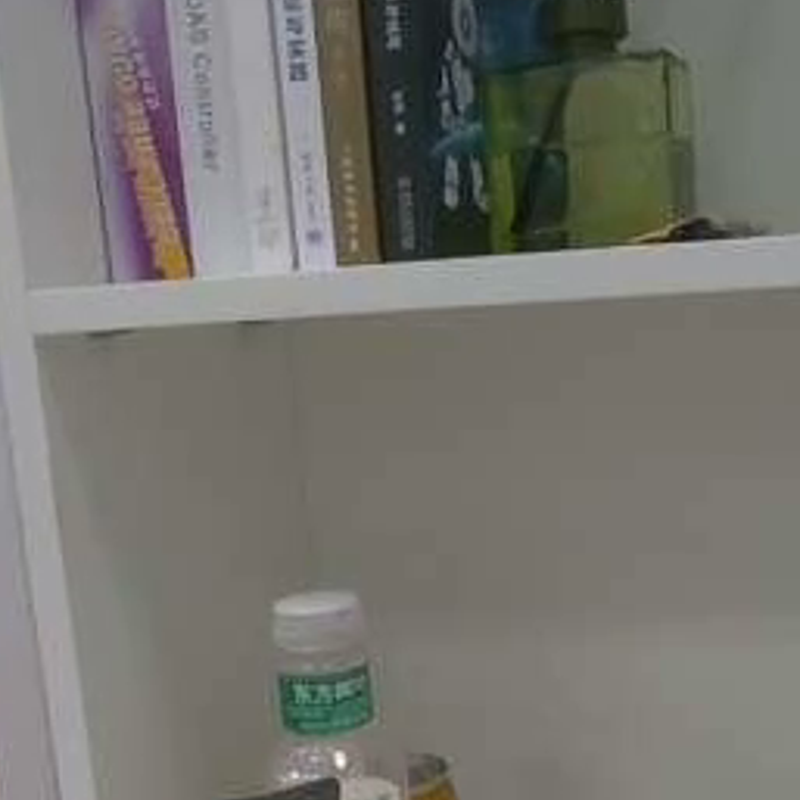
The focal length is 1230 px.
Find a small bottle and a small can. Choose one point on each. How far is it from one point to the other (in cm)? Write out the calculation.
Small bottle: pixel (583, 129), depth ≈ 55.3 cm
Small can: pixel (431, 792), depth ≈ 62.8 cm
Offset in the image plane ≈ 32.6 cm
Depth offset = 62.8 − 55.3 = 7.5 cm
Total distance = √(offset in the image plane² + depth offset²) = √(32.6² + 7.5²) = 33.5 cm
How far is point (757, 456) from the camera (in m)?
0.689
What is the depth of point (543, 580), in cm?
73.4
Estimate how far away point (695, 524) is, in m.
0.706
